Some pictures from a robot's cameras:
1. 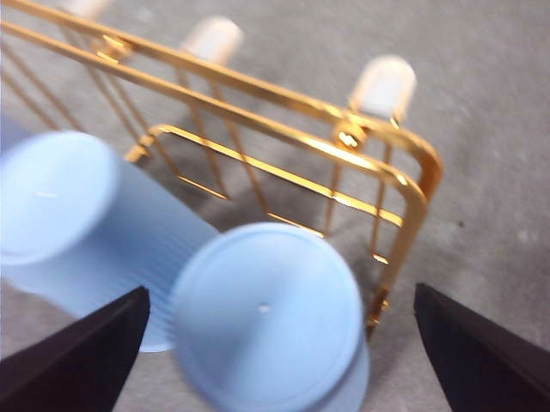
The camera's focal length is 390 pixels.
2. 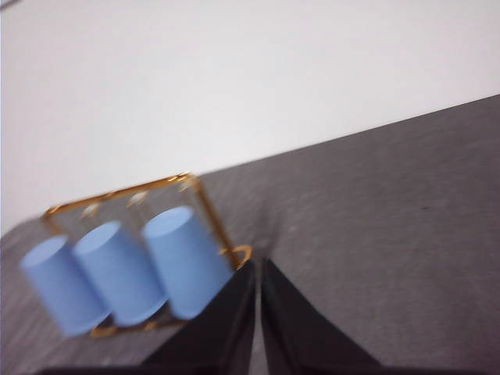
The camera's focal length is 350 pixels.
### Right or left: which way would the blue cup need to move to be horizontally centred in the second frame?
Right

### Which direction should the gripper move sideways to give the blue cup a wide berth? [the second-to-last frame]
Right

